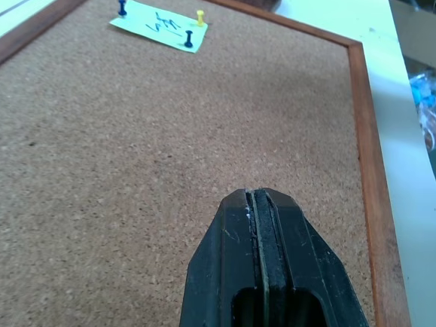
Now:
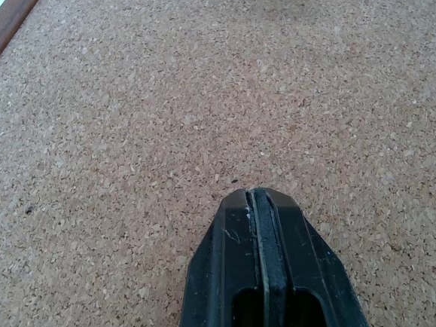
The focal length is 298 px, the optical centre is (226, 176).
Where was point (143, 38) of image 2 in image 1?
[130, 65]
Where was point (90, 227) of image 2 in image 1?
[73, 161]
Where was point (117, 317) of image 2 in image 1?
[81, 211]
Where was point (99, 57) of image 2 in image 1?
[97, 68]
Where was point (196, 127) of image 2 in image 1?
[153, 123]
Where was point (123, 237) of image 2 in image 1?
[94, 171]
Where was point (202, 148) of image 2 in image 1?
[154, 135]
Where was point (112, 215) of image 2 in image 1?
[89, 158]
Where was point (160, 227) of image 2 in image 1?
[118, 170]
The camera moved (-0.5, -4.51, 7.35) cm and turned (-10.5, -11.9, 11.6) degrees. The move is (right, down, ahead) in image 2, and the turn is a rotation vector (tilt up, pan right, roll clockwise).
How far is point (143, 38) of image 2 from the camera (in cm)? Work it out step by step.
Same point in image 1: (130, 65)
Lens distortion: small
Corrected for the turn = (130, 65) rotated by (10.5, 11.9, -11.6) degrees = (163, 23)
Parallax in x = 163 − 143 = 20 px
Pixels from centre = 163 − 226 = -63 px
Depth = (focal length × move right − pixels from centre × move ahead) / parallax = (298 × (-0.5) − (-63) × 7.35) / 20 = (-149 − (-463.05)) / 20 = 314.05 / 20 = 15.7 cm
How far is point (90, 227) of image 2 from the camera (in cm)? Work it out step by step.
Same point in image 1: (73, 161)
Lens distortion: small
Corrected for the turn = (73, 161) rotated by (10.5, 11.9, -11.6) degrees = (137, 132)
Parallax in y = 132 − 227 = -95 px
Pixels from centre = 132 − 176 = -44 px
Depth = (focal length × move down − pixels from centre × move ahead) / parallax = (298 × (-4.51) − (-44) × 7.35) / (-95) = (-1343.98 − (-323.4)) / (-95) = -1020.58 / (-95) = 10.7 cm
